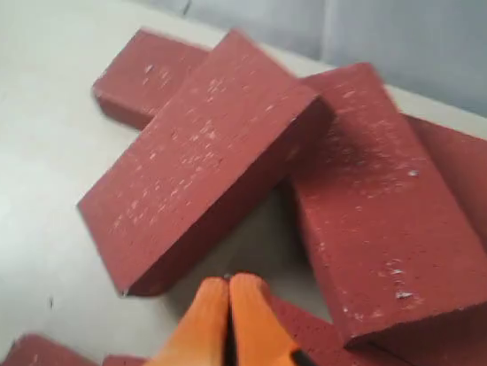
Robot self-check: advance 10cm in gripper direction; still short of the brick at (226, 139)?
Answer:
Yes.
